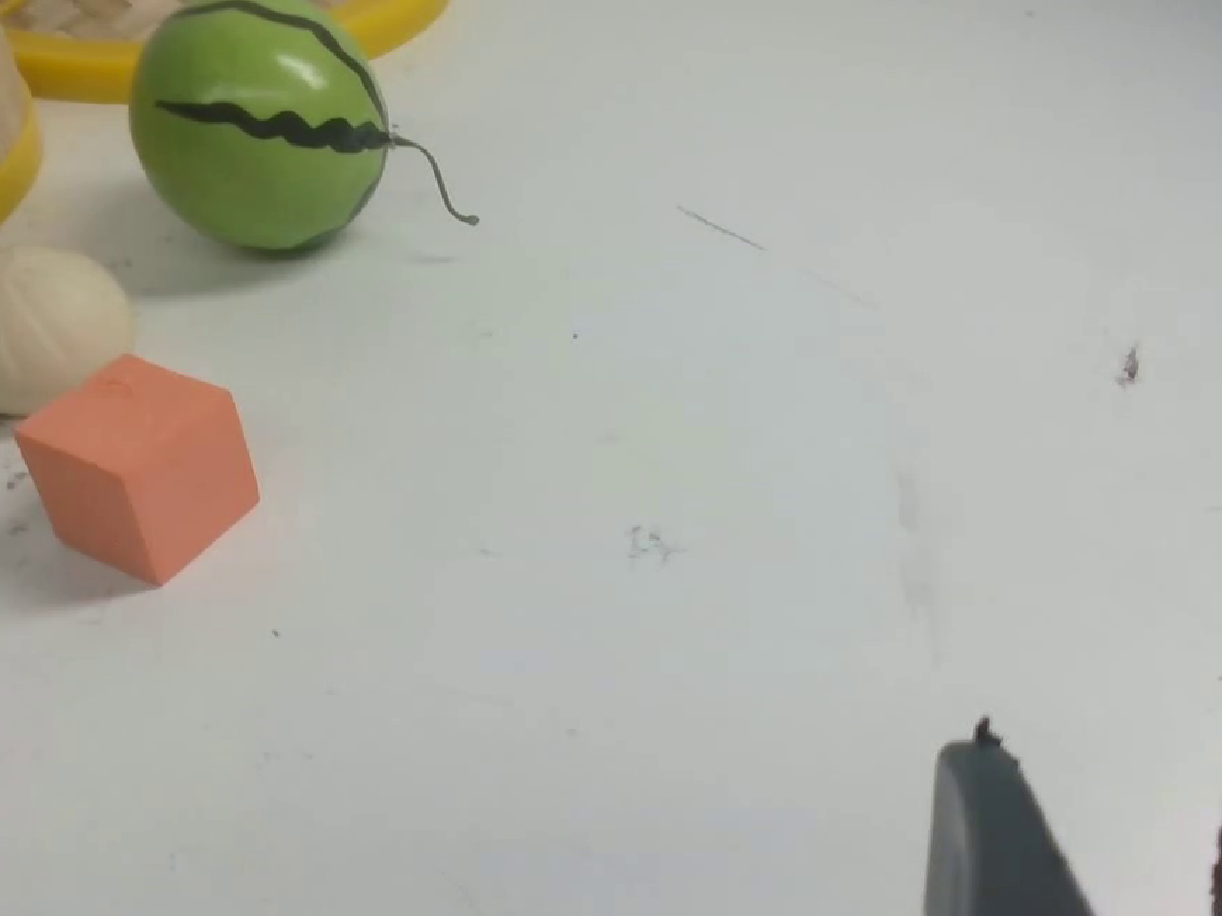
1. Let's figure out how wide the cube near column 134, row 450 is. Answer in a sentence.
The real width of the cube near column 134, row 450 is roughly 5.3 centimetres.
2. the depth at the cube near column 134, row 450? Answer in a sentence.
Relative to the camera, the cube near column 134, row 450 sits at a depth of 28.4 centimetres.
